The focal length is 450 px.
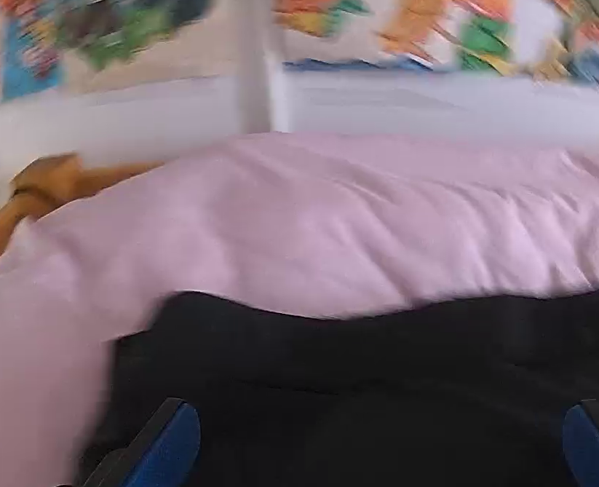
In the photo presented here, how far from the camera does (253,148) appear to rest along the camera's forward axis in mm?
450

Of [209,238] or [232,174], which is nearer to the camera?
[209,238]

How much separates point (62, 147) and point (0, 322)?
0.366 meters

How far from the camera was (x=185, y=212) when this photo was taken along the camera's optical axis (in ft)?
1.232

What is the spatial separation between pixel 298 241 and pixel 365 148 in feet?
0.515

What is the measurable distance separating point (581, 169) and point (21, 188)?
0.720 meters

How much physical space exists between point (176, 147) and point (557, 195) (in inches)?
17.97

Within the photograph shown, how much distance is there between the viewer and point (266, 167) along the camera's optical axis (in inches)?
16.36

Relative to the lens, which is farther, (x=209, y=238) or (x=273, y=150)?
(x=273, y=150)

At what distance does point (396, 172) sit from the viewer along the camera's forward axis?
0.410 m

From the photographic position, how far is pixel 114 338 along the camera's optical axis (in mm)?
283

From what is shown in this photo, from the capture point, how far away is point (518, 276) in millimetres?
334

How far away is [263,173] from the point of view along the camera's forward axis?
407mm

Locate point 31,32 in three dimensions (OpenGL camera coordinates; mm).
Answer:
(-375, 285, -476)

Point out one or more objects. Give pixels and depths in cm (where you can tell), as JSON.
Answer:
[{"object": "pink sheet", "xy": [375, 236], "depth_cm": 35.0}, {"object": "black jacket", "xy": [412, 475]}]

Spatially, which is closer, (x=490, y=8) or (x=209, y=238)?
(x=209, y=238)

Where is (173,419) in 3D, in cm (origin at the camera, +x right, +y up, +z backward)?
(-3.4, -4.5, -10.7)

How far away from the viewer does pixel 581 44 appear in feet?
1.347
